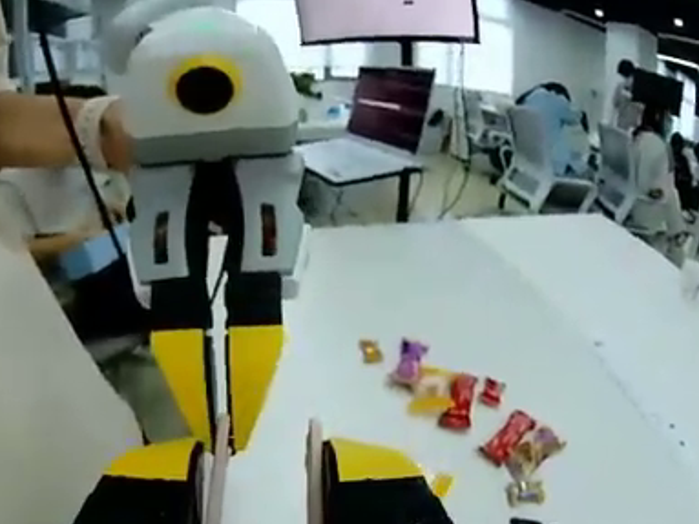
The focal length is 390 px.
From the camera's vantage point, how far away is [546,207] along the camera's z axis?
1.937 metres

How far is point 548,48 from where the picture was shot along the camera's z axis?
463.9cm

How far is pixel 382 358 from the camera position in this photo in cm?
49.0

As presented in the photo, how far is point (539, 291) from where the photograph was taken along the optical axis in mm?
663

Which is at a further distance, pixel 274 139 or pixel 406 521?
pixel 274 139

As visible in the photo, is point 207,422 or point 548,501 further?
point 548,501

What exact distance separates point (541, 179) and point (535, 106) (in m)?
0.422

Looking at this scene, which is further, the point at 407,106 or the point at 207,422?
the point at 407,106

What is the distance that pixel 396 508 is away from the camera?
0.072 meters

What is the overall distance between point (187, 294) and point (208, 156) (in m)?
0.064

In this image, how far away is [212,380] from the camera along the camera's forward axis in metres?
0.131

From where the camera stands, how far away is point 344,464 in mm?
92

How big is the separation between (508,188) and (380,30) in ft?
5.226

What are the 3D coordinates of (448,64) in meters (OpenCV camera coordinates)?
(1.445, -2.597, 4.638)

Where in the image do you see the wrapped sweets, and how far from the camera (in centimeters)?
[462,398], 41.8 centimeters

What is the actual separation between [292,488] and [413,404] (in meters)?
0.165

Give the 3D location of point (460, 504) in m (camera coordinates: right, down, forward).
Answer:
(0.120, 0.228, 0.311)

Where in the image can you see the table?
[623, 358]

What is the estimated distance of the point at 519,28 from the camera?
14.748 ft
